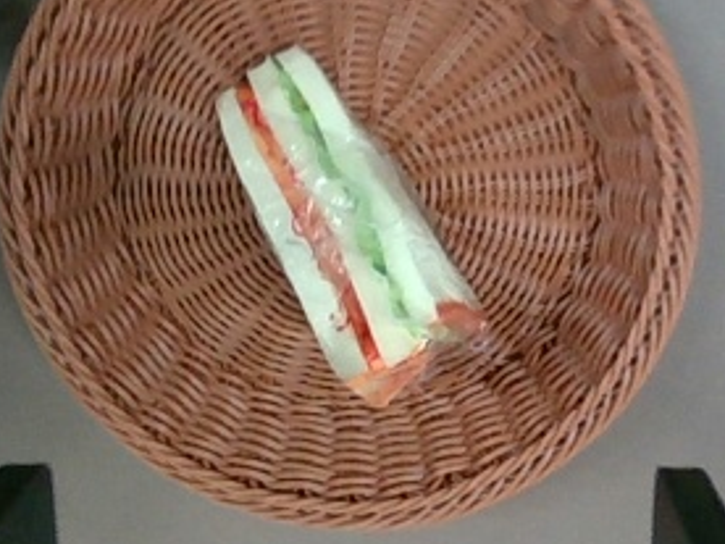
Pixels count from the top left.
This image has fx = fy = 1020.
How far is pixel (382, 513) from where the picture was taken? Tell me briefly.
It's roughly 46.2 cm from the lens.
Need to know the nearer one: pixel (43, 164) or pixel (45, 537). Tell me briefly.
pixel (45, 537)
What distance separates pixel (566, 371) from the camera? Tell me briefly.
Its depth is about 45.2 cm.
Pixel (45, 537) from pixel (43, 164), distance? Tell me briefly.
31.2 cm
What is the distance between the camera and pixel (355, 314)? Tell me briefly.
That's 36.8 cm.
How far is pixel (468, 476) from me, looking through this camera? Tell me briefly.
Pixel (468, 476) sits about 45.7 cm away.
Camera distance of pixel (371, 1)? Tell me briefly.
About 43.1 cm from the camera.
